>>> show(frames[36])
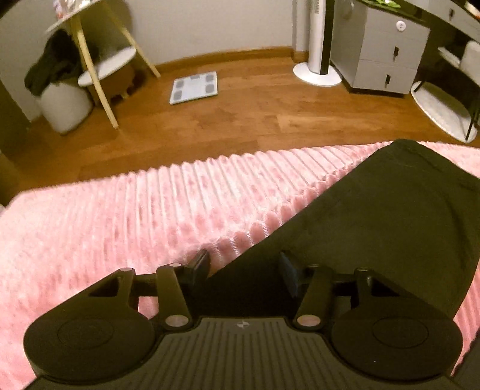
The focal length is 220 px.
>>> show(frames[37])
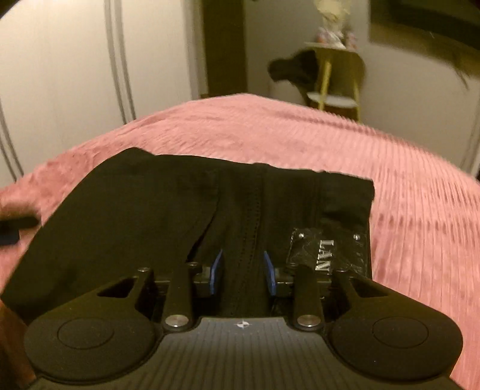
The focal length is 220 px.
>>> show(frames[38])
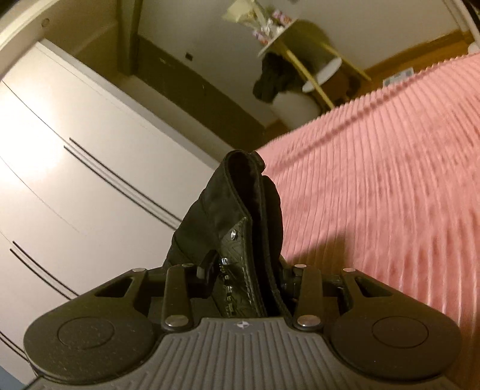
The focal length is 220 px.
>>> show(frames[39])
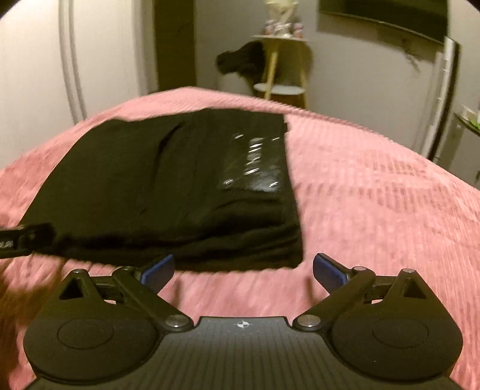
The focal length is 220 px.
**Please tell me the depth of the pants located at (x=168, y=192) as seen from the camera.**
22.0 cm

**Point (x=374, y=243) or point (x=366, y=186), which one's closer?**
Point (x=374, y=243)

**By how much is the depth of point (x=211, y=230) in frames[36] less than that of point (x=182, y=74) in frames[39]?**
211.3 cm

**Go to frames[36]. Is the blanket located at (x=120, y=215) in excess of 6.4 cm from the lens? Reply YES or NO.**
YES

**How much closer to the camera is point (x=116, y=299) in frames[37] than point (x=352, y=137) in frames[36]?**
82.8 cm

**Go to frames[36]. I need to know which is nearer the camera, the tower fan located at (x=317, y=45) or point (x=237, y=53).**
The tower fan located at (x=317, y=45)

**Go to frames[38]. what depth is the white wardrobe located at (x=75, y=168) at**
111.5 cm

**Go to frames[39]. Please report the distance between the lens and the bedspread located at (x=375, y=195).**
25.2 cm

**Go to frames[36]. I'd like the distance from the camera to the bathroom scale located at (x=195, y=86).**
112.2 cm

